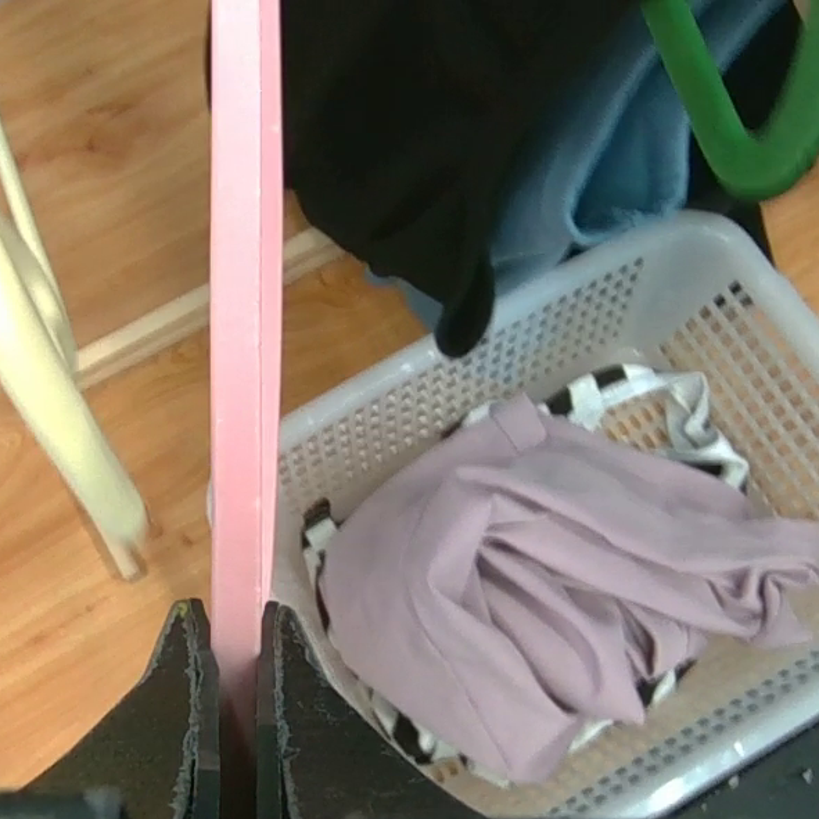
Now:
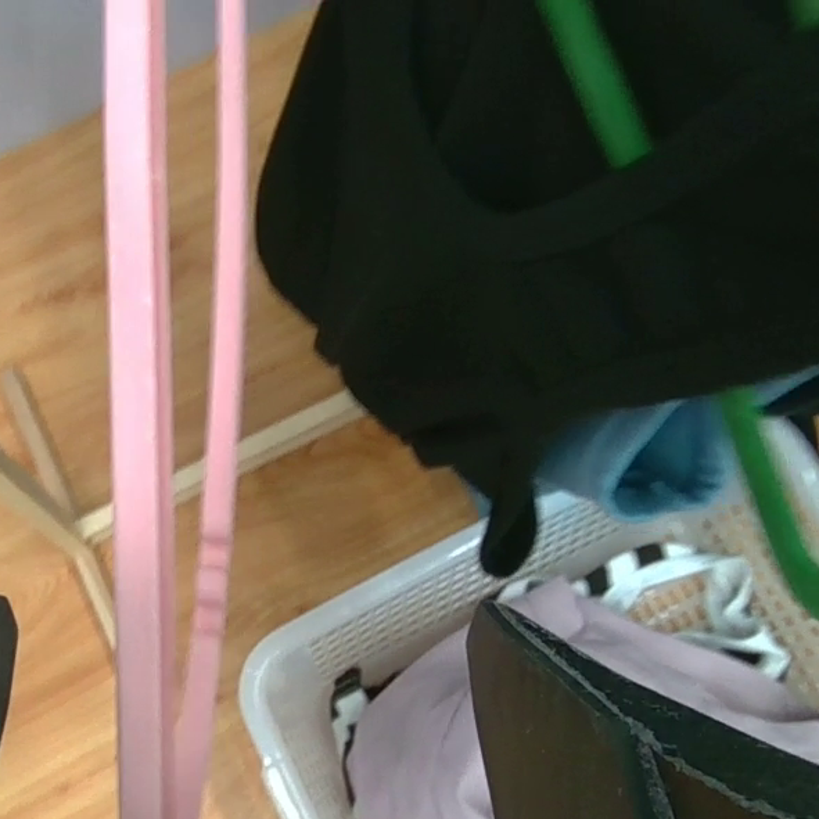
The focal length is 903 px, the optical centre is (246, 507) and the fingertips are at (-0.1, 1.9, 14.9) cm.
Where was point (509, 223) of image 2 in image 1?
out of view
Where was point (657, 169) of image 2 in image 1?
out of view
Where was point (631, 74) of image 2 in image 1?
out of view
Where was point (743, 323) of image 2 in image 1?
out of view
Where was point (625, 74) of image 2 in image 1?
out of view
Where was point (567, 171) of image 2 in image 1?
out of view
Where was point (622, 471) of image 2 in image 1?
[582, 189]
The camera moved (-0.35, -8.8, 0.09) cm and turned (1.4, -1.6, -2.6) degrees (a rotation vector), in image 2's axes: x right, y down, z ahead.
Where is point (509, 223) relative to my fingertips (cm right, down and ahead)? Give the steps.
Match in image 1: out of view, so can't triangulate
Estimated depth ≈ 30.8 cm
Right of the camera = (x - centre x) · depth / focal length = (509 - 246) · 30.8 / 903 = 9.0 cm
Down from the camera = (y - centre y) · depth / focal length = (223 - 507) · 30.8 / 903 = -9.7 cm
From the fingertips = (right, down, depth) - fingertips = (9.0, -9.7, 30.8) - (-0.1, 1.9, 14.9) = (9.1, -11.6, 15.9) cm
Between the fingers? no
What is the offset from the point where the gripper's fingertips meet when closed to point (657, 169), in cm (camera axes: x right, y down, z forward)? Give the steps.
Match in image 1: out of view, so can't triangulate
Estimated depth ≈ 22.3 cm
Right of the camera ≈ 10.3 cm
Down from the camera ≈ -8.4 cm
From the fingertips = (right, down, depth) - fingertips = (10.3, -8.4, 22.3) - (-0.1, 1.9, 14.9) = (10.4, -10.3, 7.4) cm
Between the fingers? no
